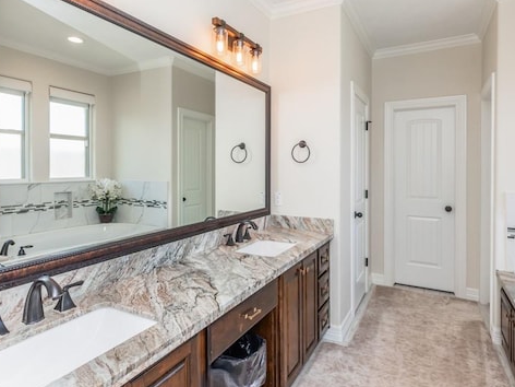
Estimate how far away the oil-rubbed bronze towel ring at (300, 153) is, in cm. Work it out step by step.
Edges: (301, 140), (301, 163)
Actual size ≈ 19.5 cm
Apparent size = 163 - 140 = 23 px
Focal length ≈ 340 px
Depth = focal length * actual size / apparent size = 340 * 19.5 / 23 = 288.3 cm
